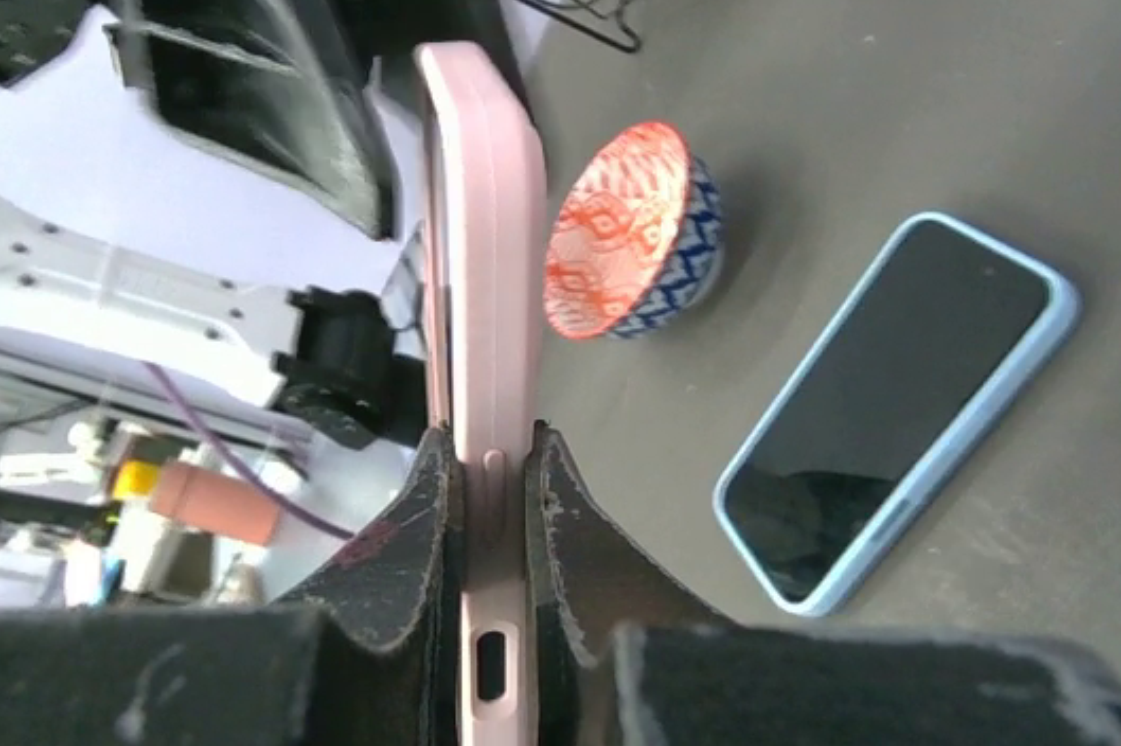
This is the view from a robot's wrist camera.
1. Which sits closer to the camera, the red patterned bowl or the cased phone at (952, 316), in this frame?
the cased phone
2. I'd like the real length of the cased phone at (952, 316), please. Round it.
15 centimetres
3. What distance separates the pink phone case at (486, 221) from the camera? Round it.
11 centimetres
